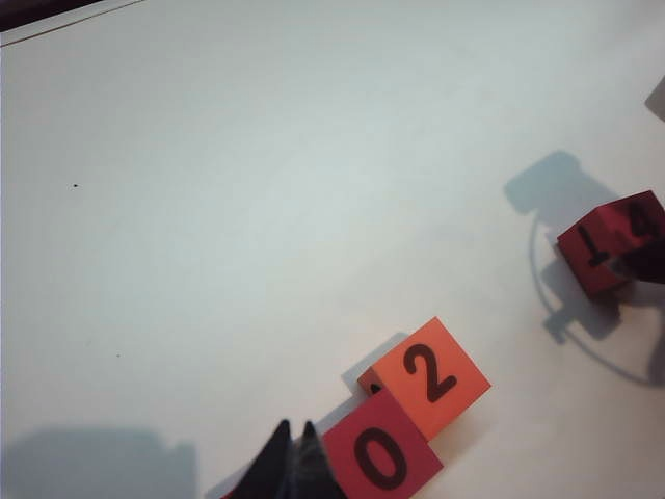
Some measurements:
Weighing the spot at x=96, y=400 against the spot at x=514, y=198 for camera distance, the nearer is the spot at x=96, y=400.
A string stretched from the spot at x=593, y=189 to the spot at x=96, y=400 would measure 40.4 cm.
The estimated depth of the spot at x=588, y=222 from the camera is 34.1 cm.
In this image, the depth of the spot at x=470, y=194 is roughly 38.2 cm.
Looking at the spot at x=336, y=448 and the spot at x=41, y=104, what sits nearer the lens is the spot at x=336, y=448.
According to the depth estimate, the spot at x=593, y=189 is 39.9 cm from the camera.
